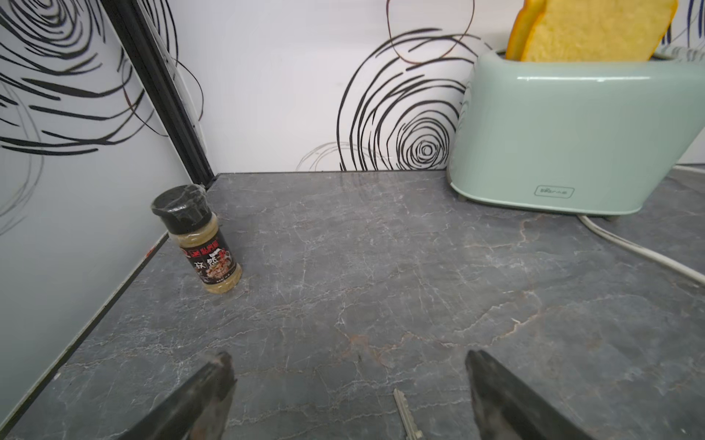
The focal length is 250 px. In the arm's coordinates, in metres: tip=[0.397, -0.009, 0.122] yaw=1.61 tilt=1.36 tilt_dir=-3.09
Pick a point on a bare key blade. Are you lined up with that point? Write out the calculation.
Bare key blade: pixel (407, 415)
Spot straight below the gripper: below the image
Error right in the image ≈ 0.037 m
Error up in the image ≈ 0.014 m
Image right, in the arm's axes = (cos(yaw), sin(yaw)) = (cos(1.61), sin(1.61)) = (-0.039, 0.999)
Image up, in the arm's axes = (-sin(yaw), cos(yaw)) = (-0.999, -0.039)
Move = error right × image right + error up × image up = 0.037 × (-0.039, 0.999) + 0.014 × (-0.999, -0.039) = (-0.015, 0.036) m
Goal = tip + move = (0.397, -0.009) + (-0.015, 0.036) = (0.382, 0.027) m
Length of the move = √((-0.015)² + 0.036²) = 0.039 m
Lined up (within 0.02 m)? 0.039 ≥ 0.02, so no
